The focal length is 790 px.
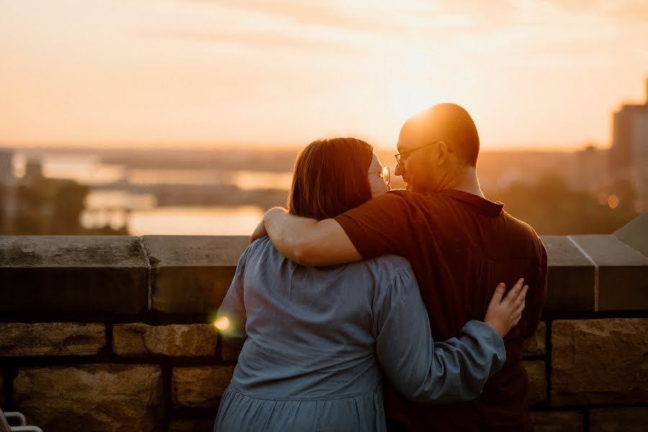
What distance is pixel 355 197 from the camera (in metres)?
2.48

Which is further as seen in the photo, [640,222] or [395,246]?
[640,222]

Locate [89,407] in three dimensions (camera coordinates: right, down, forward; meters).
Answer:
(-0.93, 0.76, 3.11)

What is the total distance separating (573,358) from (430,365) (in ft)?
4.21

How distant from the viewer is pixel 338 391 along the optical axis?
238 centimetres

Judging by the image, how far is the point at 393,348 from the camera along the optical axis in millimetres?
2342

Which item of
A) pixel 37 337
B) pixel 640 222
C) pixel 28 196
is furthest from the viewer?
pixel 28 196

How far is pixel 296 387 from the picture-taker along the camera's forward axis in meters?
2.38

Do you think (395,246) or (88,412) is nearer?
(395,246)

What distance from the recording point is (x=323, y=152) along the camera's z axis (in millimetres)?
2451

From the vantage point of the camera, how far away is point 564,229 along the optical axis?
5669 centimetres

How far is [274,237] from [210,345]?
864mm

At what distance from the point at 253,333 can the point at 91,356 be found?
926 mm

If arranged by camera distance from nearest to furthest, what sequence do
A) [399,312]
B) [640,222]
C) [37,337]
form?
[399,312] → [37,337] → [640,222]

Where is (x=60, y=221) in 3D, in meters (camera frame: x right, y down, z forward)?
(-22.77, 0.47, 67.81)

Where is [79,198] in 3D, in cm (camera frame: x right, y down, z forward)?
(-2226, -161, 7156)

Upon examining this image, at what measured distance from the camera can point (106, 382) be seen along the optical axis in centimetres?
311

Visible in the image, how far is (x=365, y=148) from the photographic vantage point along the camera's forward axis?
2494 millimetres

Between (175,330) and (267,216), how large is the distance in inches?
30.9

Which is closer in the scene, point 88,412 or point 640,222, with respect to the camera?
point 88,412

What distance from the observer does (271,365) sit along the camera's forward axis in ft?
8.02

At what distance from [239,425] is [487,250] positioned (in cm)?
95

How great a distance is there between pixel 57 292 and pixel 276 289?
104 cm
